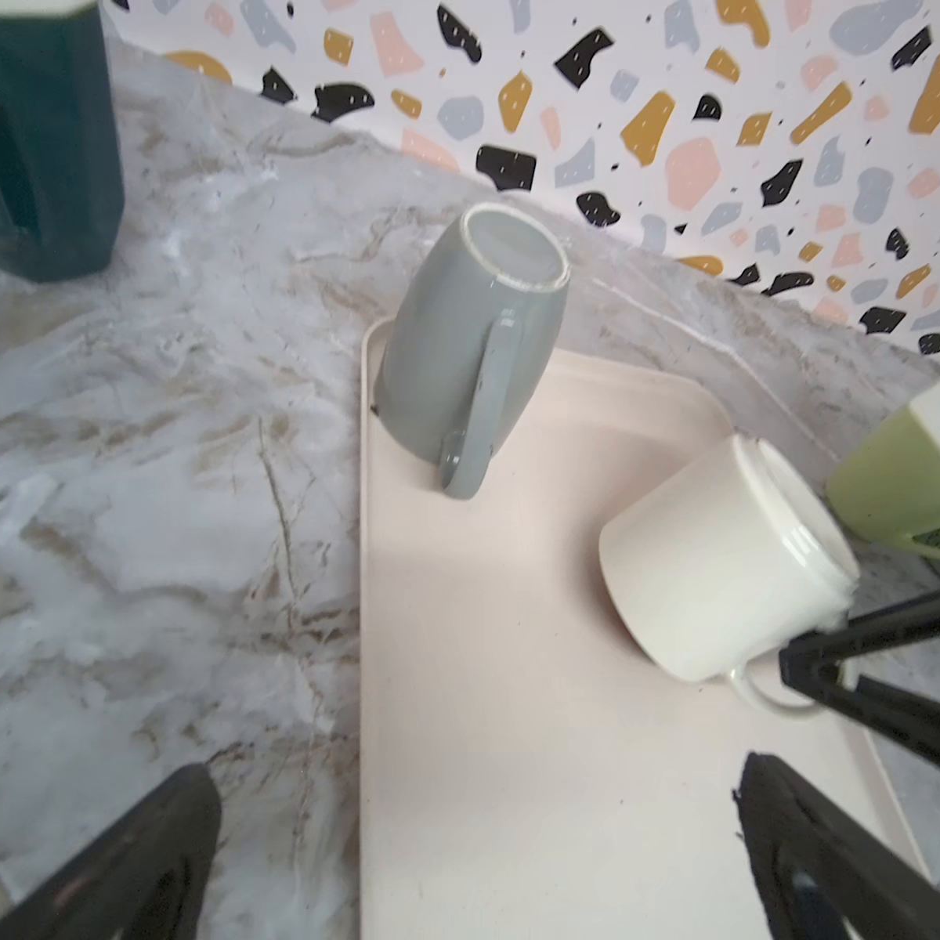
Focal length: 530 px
Determine the left-right offset of the handle @ (x=468, y=445) from the fingertips. Measure in centimeters.
0.6 cm to the left

How far ahead, along the approach direction, is the white mug from the gripper fingers (centimeters)?
around 11.4 cm

how much do we shift the wrist sideways to center the fingers on the white mug
Measure in centimeters.
9.9 cm to the right

Project the fingertip-to-handle @ (x=468, y=445) vector onto the approach axis: how long is it (centimeters)?
around 15.1 cm

